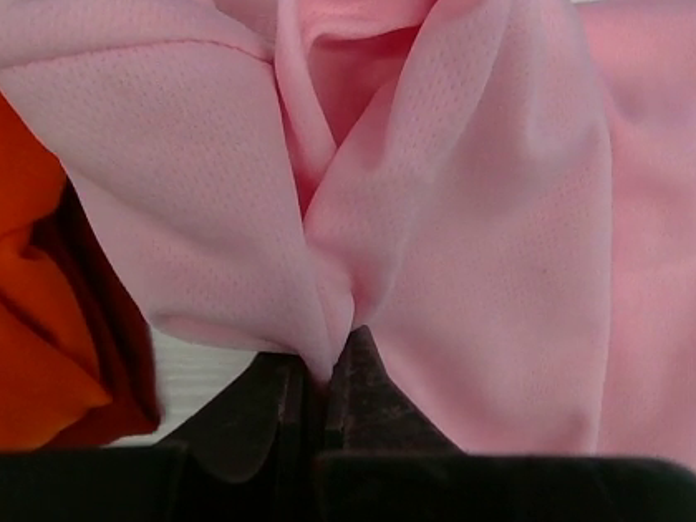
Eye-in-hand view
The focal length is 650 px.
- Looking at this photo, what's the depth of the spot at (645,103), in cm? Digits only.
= 17.1
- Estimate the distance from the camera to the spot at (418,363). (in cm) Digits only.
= 15.7
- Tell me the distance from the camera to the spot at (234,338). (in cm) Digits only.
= 11.7
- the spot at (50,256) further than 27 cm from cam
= No.
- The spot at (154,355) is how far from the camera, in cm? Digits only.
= 19.5
